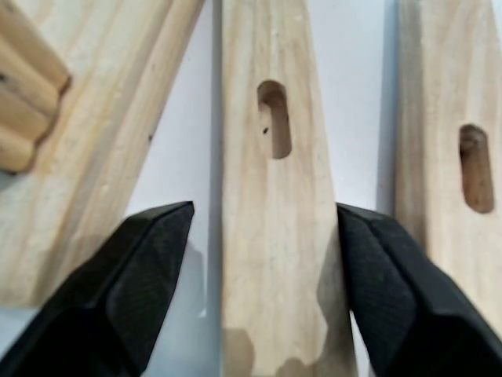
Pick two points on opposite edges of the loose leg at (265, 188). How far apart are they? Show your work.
True span ≈ 4.1 cm
Opposite edges: (223, 189), (332, 187)
Span in pixels = √((332 − 223)² + (189 − 187)²) = 109 px
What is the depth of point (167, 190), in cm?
11.2
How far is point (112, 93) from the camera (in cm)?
9.5
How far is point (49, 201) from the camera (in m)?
0.081
